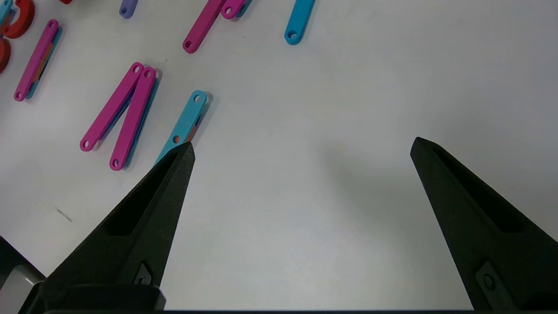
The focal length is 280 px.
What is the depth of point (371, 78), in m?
0.270
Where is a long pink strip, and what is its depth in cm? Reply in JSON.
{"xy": [103, 120], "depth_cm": 34.8}
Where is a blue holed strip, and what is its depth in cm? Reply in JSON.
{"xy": [59, 32], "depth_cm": 41.8}
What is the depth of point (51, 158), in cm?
37.9
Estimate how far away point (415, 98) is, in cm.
25.5
